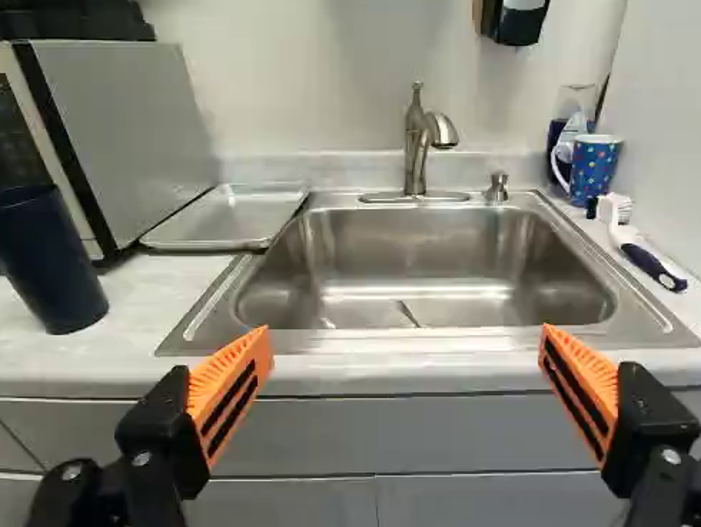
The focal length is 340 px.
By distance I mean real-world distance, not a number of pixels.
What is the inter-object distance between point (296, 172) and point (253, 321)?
18.83 inches

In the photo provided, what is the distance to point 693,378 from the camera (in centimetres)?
31.9

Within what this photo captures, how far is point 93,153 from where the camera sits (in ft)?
1.75

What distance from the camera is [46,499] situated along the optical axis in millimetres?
106

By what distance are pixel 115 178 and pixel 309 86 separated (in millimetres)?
438

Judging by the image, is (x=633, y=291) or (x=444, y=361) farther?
(x=633, y=291)

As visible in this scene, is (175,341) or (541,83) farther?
(541,83)

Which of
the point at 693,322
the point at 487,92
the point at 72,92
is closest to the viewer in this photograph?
the point at 693,322

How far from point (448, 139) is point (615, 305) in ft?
1.11

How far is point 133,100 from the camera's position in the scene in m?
0.60

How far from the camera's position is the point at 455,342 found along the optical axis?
0.38m

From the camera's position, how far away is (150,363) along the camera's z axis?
0.41 metres

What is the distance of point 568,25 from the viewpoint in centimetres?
65.4

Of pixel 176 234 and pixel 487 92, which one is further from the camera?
pixel 487 92

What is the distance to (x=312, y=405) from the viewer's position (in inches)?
15.38

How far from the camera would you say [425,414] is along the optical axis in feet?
1.26

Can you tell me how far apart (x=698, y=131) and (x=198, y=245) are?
807 millimetres

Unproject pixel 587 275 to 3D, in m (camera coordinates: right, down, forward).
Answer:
(0.365, 0.019, 0.478)

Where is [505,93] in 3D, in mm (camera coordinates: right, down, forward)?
(362, -397, 742)

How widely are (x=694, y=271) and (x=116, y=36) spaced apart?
979 millimetres

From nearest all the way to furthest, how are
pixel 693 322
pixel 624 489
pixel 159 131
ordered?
pixel 624 489 → pixel 693 322 → pixel 159 131

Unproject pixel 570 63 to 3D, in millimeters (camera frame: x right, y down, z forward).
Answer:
(492, -451, 689)

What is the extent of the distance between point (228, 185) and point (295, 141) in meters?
0.19
